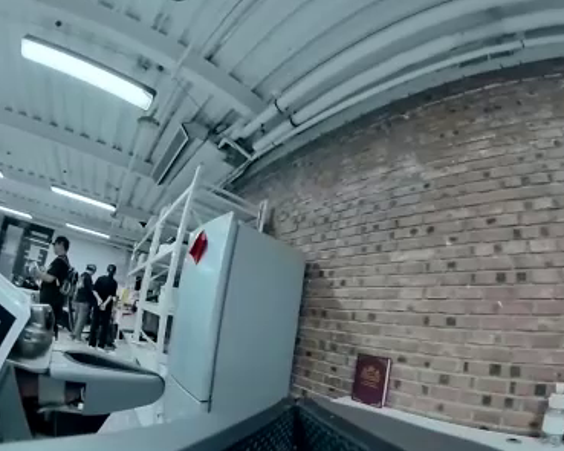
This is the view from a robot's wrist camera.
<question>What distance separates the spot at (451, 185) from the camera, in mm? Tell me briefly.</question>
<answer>The spot at (451, 185) has a depth from the camera of 943 millimeters.</answer>
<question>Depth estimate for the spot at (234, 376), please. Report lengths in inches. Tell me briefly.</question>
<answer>The z-distance from the camera to the spot at (234, 376) is 34.2 inches.</answer>
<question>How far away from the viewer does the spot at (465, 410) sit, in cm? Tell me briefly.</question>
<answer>In this image, the depth of the spot at (465, 410) is roughly 51.3 centimeters.</answer>
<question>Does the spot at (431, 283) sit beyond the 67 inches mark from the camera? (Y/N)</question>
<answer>N</answer>
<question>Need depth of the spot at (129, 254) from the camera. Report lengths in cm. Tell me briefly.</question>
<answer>The spot at (129, 254) is at a depth of 455.3 centimeters.</answer>
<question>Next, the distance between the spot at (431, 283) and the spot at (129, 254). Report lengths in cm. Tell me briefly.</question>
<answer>From the spot at (431, 283) to the spot at (129, 254) it is 543.8 centimeters.</answer>
